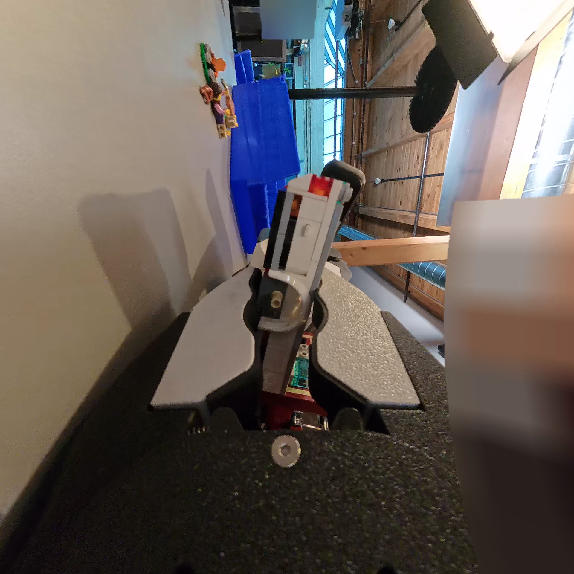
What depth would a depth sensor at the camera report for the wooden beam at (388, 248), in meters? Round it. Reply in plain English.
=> Somewhere near 1.92 m.
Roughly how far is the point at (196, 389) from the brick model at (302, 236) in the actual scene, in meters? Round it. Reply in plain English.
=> They're about 0.06 m apart.
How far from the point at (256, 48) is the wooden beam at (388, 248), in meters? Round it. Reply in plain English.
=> Around 1.60 m, point to point.
